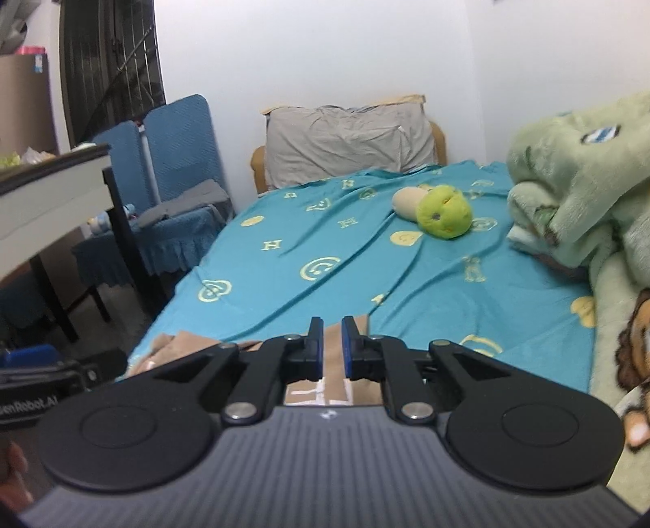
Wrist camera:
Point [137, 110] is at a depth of 1.295 m.
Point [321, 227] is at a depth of 0.708 m.
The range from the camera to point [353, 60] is 1.140 m.
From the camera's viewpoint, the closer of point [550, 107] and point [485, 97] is point [550, 107].
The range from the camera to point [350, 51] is 1.123 m.
